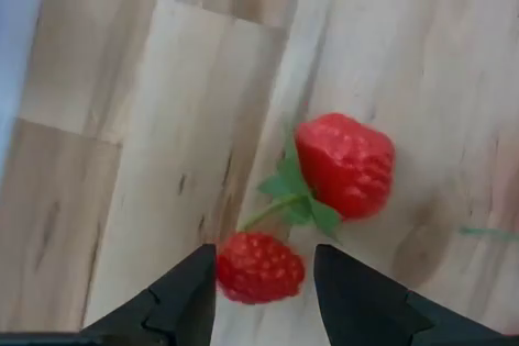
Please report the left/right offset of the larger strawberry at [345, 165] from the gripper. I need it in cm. 1.9 centimetres right
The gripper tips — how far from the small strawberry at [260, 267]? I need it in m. 0.005 metres
